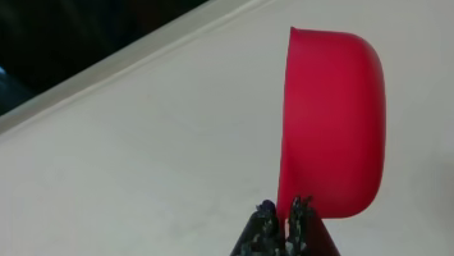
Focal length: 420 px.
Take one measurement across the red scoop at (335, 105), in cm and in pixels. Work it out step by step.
Real size ≈ 5.1 cm
Opposite edges: (328, 217), (340, 32)
Apparent size = √((340 - 328)² + (217 - 32)²) = 185 px
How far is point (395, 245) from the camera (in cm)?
47.6
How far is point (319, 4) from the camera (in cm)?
39.7
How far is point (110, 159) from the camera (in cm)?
52.7
